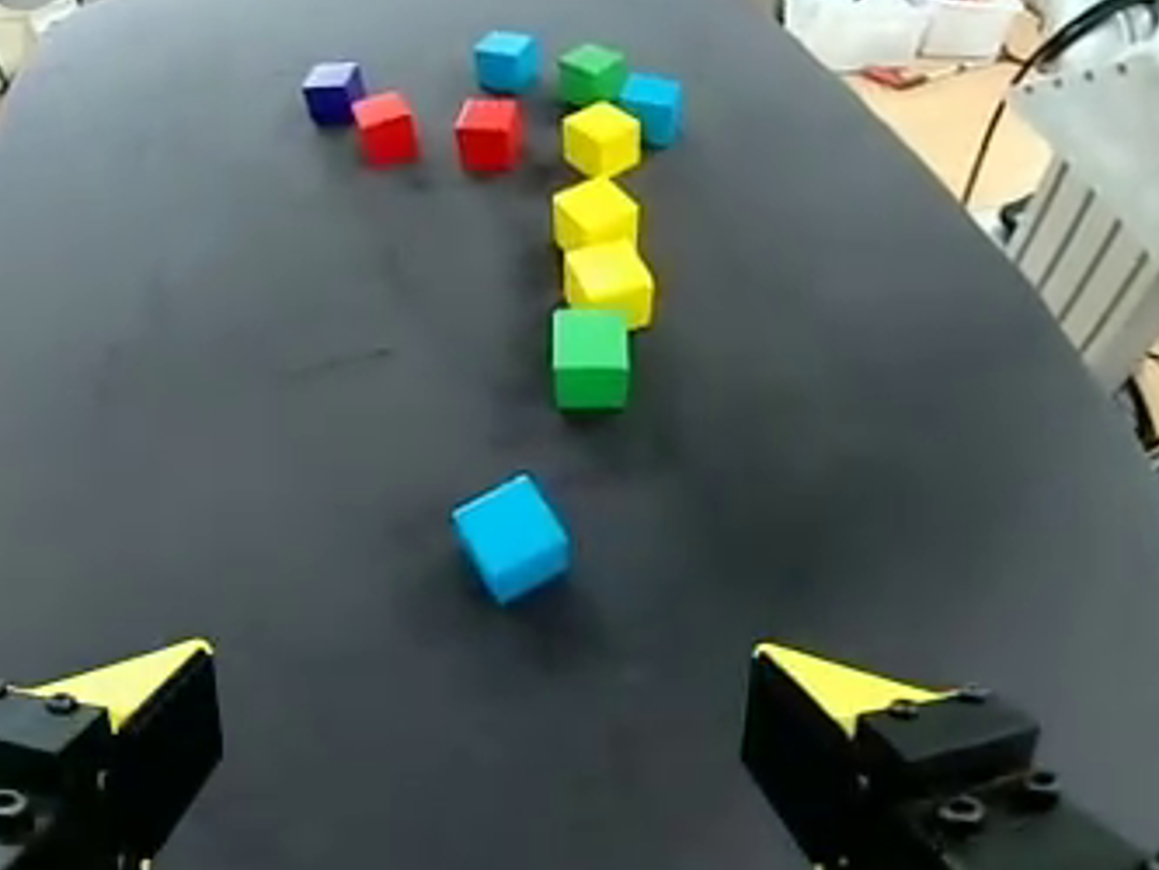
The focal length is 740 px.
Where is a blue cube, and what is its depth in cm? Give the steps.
Position in the image: (509, 530)
Opposite edges: (489, 491), (540, 586)
Span in the image = sqrt((540 - 489)^2 + (586 - 491)^2) = 108 px
True span ≈ 3.9 cm
Distance from the camera = focal length * true span / span in the image = 740 * 3.9 / 108 = 26.7 cm
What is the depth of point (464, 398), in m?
0.320
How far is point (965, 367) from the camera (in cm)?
29.6
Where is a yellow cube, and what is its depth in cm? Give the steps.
Position in the image: (603, 276)
Opposite edges: (565, 283), (652, 283)
Span in the image = 652 - 565 = 87 px
True span ≈ 3.8 cm
Distance from the camera = focal length * true span / span in the image = 740 * 3.8 / 87 = 32.3 cm
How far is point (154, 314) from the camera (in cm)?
37.5
